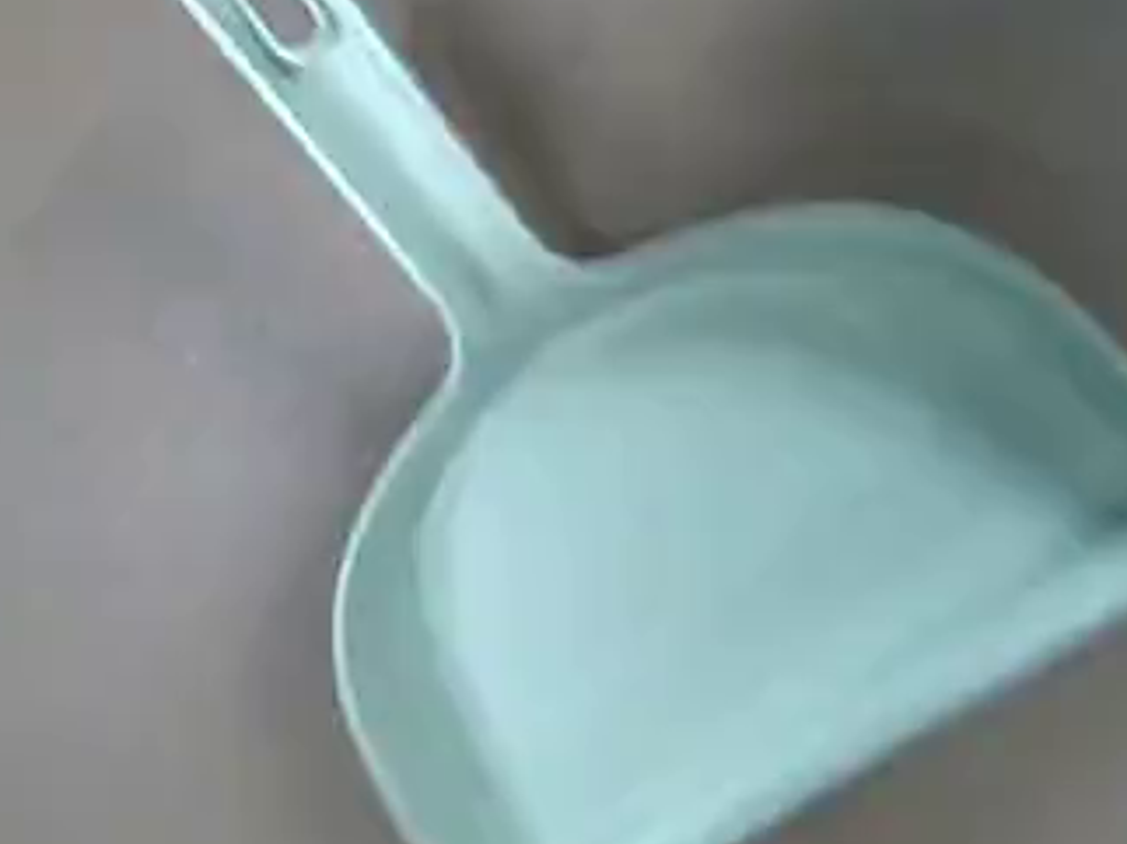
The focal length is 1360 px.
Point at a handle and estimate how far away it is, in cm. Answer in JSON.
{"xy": [313, 61], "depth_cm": 33.3}
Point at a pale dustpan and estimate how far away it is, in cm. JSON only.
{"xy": [757, 488], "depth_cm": 38.5}
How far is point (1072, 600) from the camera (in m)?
0.379
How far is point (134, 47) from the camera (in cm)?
38.6
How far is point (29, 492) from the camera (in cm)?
41.0
